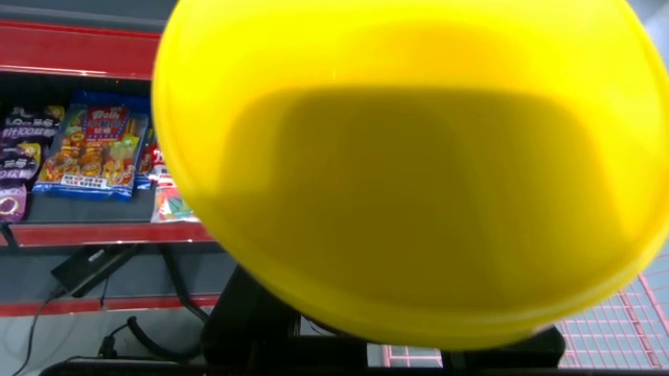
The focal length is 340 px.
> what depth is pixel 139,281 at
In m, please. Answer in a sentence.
That's 0.934 m.
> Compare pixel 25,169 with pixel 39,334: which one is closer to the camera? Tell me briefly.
Pixel 25,169, by the look of it.
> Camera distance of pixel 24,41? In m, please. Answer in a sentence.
It's 0.274 m away.
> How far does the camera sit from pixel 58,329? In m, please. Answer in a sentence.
It's roughly 0.931 m from the lens.
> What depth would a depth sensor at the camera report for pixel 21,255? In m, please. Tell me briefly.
Close to 0.910 m.
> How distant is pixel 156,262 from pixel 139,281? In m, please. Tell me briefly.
roughly 0.062 m
